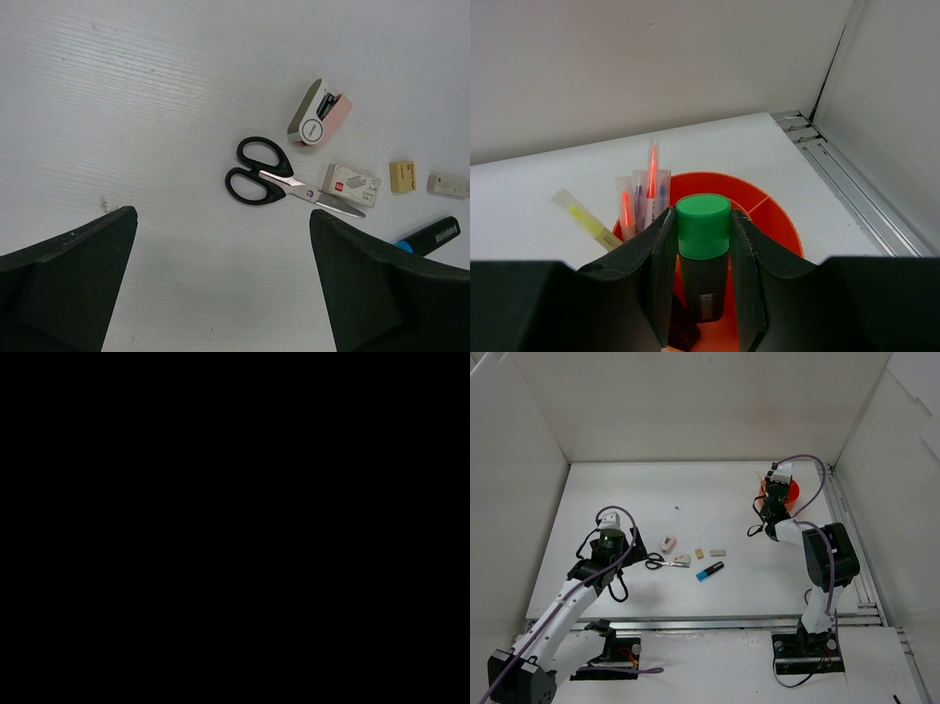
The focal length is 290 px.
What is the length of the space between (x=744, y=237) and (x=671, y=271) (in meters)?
0.031

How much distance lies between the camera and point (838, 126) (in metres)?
0.497

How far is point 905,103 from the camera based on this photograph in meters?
0.384

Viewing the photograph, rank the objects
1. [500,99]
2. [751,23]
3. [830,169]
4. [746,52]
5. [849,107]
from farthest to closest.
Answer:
1. [849,107]
2. [830,169]
3. [746,52]
4. [751,23]
5. [500,99]

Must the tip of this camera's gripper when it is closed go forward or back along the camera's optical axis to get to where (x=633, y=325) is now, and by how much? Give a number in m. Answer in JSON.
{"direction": "back", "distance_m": 0.089}

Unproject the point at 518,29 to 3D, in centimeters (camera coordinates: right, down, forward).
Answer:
(-18.4, -14.6, 28.6)

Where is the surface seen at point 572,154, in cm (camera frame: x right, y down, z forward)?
(-17.9, -2.8, 39.4)

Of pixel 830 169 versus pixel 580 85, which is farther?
pixel 830 169

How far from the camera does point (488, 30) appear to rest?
0.279 meters

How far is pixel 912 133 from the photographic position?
1.263 ft

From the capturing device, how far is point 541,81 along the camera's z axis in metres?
0.331

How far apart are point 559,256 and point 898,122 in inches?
18.20

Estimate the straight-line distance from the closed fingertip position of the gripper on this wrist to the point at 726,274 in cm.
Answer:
3.4

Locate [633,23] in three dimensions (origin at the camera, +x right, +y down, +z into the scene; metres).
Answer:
(-0.078, -0.169, 0.321)

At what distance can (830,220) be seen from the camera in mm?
355

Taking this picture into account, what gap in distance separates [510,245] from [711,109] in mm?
320

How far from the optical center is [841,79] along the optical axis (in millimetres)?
469

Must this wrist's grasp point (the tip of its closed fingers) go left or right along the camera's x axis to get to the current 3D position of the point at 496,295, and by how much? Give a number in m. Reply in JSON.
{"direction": "left", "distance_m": 0.023}

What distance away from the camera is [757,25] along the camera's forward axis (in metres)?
0.378

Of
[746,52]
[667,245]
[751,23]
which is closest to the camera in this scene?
[667,245]

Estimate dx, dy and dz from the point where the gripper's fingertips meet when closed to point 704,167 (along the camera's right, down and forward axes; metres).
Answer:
(0.002, -0.032, 0.250)

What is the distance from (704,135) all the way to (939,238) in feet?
1.148

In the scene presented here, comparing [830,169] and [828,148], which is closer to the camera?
[830,169]

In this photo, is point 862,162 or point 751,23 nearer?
point 751,23

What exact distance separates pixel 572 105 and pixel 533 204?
131mm

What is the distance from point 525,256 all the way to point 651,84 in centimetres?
25.2

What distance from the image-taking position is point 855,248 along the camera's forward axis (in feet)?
1.092
